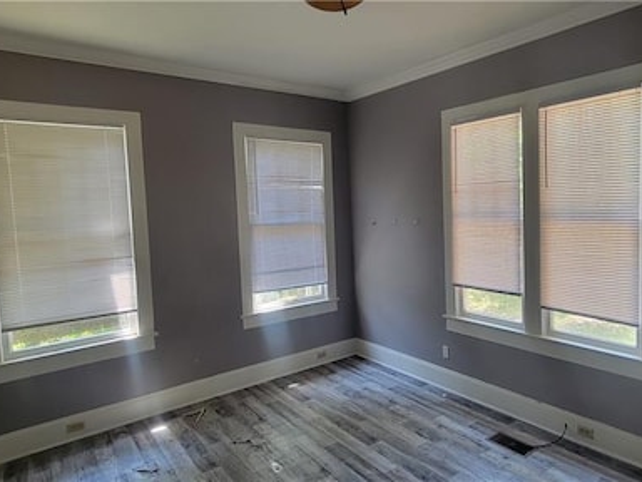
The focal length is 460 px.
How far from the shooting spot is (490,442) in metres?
2.86

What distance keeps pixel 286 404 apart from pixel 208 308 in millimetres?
1025

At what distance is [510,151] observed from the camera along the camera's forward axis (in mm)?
3035

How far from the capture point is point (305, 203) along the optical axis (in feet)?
14.7

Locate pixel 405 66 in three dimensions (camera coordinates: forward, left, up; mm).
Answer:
(3692, -702, 1424)

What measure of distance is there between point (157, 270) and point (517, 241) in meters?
2.72

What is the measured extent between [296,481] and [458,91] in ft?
9.45

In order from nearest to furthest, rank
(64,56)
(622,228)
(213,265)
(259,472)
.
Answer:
1. (622,228)
2. (259,472)
3. (64,56)
4. (213,265)

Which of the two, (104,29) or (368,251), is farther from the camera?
(368,251)

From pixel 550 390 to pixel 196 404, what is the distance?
277 centimetres

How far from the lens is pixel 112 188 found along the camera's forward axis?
3.67 m

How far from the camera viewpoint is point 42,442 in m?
3.49

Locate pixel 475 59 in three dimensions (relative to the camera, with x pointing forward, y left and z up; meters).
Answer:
(3.22, -1.14, 1.33)

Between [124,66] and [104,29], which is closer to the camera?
[104,29]

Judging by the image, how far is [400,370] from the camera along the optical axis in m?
4.25

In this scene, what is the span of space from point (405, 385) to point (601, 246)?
6.88ft

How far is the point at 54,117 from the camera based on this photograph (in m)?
3.45

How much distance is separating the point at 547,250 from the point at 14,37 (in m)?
3.63

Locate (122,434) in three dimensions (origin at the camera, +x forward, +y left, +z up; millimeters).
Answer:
(3591, 1361, -1372)

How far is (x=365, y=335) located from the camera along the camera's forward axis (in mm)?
4731

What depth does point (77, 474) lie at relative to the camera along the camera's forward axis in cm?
312

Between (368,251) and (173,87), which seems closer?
(173,87)

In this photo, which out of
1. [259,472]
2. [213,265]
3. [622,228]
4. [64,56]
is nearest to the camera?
[622,228]
